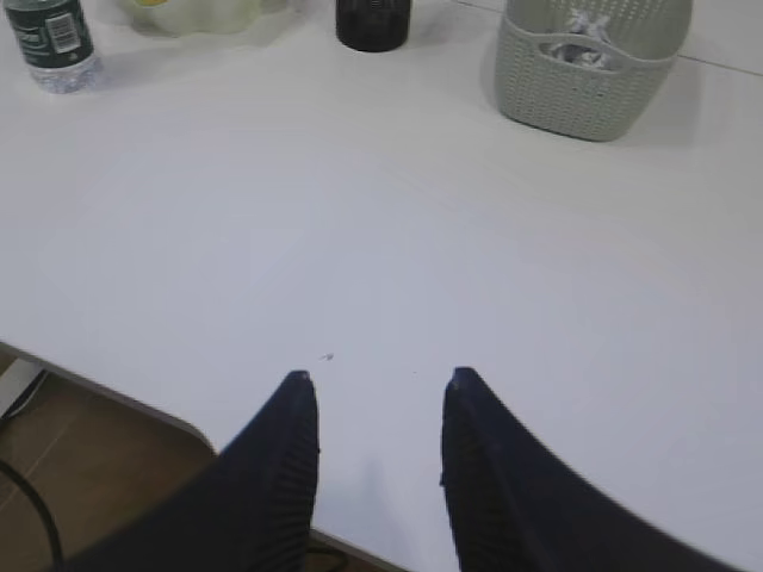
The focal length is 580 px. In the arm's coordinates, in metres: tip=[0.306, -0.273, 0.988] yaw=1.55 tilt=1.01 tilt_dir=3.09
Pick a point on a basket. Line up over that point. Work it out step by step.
Basket: at (583, 72)
Where the gripper would land: (349, 547)
Gap right in the picture ~ 0.184 m
Gap up in the picture ~ 0.344 m
Picture right, in the arm's axes = (cos(yaw), sin(yaw)) = (cos(1.55), sin(1.55)) = (0.021, 1.000)
Picture up, in the arm's axes = (-sin(yaw), cos(yaw)) = (-1.000, 0.021)
Move = gap right * picture right + gap up * picture up = 0.184 * (0.021, 1.000) + 0.344 * (-1.000, 0.021) = (-0.340, 0.191) m
Goal = tip + move = (0.306, -0.273) + (-0.340, 0.191) = (-0.034, -0.082) m
Distance to move = sqrt((-0.340)**2 + 0.191**2) = 0.390 m
Lined up before moving (within 0.02 m)? 0.390 >= 0.02, so no
